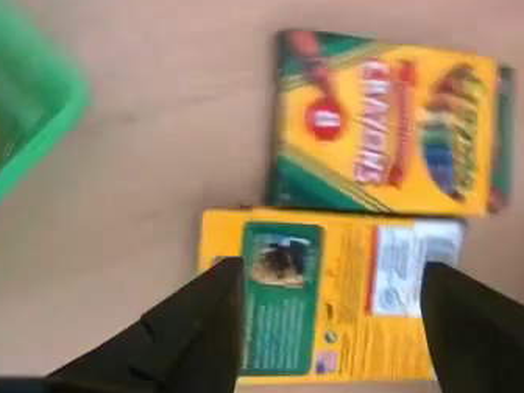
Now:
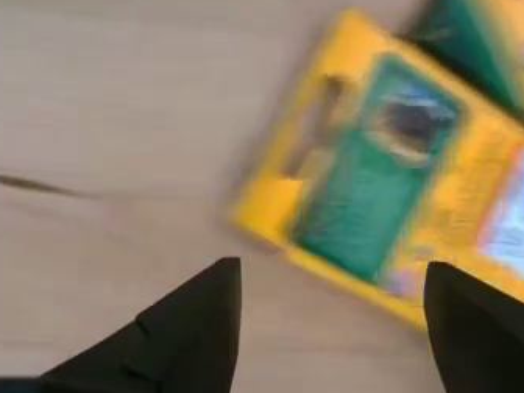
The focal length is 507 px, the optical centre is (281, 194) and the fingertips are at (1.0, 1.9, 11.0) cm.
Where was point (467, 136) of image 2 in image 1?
[328, 246]
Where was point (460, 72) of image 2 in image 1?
[308, 209]
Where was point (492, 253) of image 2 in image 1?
[376, 313]
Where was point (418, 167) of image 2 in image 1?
[304, 285]
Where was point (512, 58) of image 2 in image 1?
[345, 183]
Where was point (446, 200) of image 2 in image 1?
[328, 296]
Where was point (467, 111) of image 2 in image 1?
[321, 230]
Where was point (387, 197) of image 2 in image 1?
[289, 315]
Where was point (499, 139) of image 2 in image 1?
[355, 235]
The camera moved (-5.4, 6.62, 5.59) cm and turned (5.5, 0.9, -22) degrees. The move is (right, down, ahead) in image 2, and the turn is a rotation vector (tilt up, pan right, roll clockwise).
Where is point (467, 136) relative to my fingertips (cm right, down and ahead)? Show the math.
Match in image 1: (328, 246)
Lens distortion: small
Without the rotation = (328, 246) rotated by (-5.5, -0.9, 22) degrees = (288, 307)
Shift in x = 288 - 467 = -179 px
Pixels from centre = 288 - 281 = 7 px
Depth = (focal length × move right - pixels from centre × move ahead) / shift = (507 × (-5.4) - 7 × 5.59) / (-179) = (-2737.8 - 39.13) / (-179) = -2776.93 / (-179) = 15.5 cm
Right of the camera = (x - centre x) × depth / focal length = (467 - 281) × 15.5 / 507 = 5.7 cm
Down from the camera = (y - centre y) × depth / focal length = (136 - 194) × 15.5 / 507 = -1.8 cm
From the fingertips = (right, down, depth) - fingertips = (5.7, -1.8, 15.5) - (1.0, 1.9, 11.0) = (4.7, -3.7, 4.5) cm
If I closed now, would that point be between the fingertips? no
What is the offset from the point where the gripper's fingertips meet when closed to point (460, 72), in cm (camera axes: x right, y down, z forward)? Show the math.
Match in image 1: (308, 209)
Lens distortion: small
Without the rotation = (308, 209) rotated by (-5.5, -0.9, 22) degrees = (283, 264)
Shift in y = 264 - 72 = 192 px
Pixels from centre = 264 - 194 = 70 px
Depth = (focal length × move down - pixels from centre × move ahead) / shift = (507 × 6.62 - 70 × 5.59) / 192 = (3356.34 - 391.3) / 192 = 2965.04 / 192 = 15.4 cm
Right of the camera = (x - centre x) × depth / focal length = (460 - 281) × 15.4 / 507 = 5.4 cm
Down from the camera = (y - centre y) × depth / focal length = (72 - 194) × 15.4 / 507 = -3.7 cm
From the fingertips = (right, down, depth) - fingertips = (5.4, -3.7, 15.4) - (1.0, 1.9, 11.0) = (4.4, -5.6, 4.4) cm
If I closed now, would that point be between the fingertips? no
